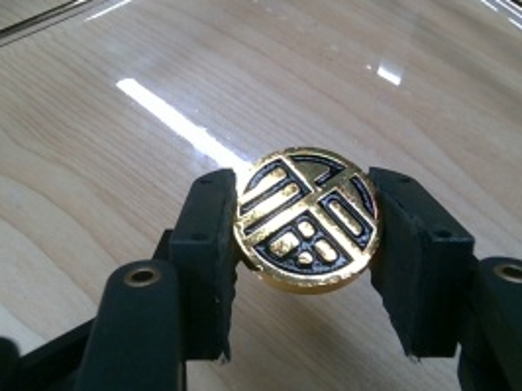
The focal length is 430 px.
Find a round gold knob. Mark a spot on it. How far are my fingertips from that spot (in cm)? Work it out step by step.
Where the fingertips would meet: pixel (297, 195), depth ~ 11.2 cm
Round gold knob: pixel (307, 221), depth ~ 8.8 cm
Forward = object depth - fingertip depth = 8.8 - 11.2 = -2.4 cm
Right of the fingertips ~ 0.0 cm
Down from the fingertips ~ 0.4 cm
Straight-line distance = sqrt(forward**2 + right**2 + down**2) = sqrt((-2.4)**2 + 0.0**2 + 0.4**2) = 2.4 cm
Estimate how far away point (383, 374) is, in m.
0.12
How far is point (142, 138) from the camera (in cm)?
16.2
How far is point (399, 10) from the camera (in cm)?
19.4
